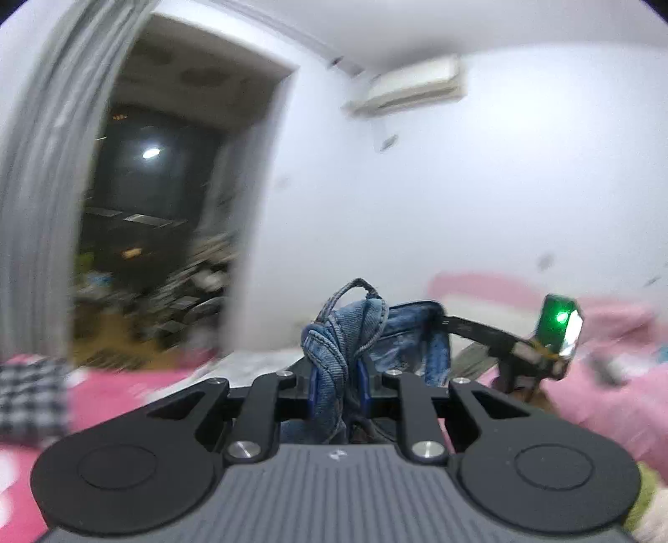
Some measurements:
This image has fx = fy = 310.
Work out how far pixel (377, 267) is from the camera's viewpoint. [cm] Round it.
205 cm
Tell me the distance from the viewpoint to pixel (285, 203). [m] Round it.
2.01 m
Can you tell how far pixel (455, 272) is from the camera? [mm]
1638 mm
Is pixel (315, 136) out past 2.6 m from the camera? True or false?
False
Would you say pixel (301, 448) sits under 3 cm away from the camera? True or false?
False
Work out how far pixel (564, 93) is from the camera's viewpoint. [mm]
1146 mm
